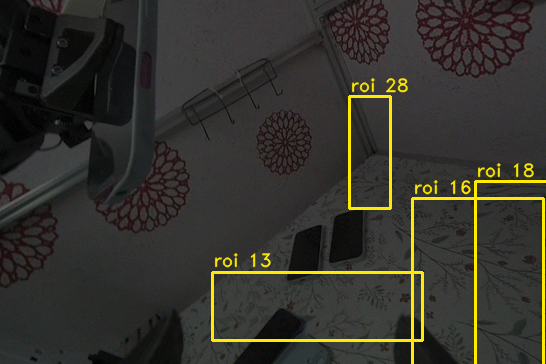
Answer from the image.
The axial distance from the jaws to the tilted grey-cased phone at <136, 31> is 12.6 cm.
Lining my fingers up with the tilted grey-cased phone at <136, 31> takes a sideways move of 8.4 cm to the left.
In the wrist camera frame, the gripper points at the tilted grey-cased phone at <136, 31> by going up.
